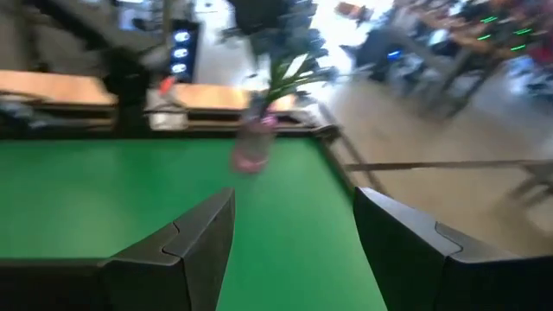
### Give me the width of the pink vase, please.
5.6 centimeters

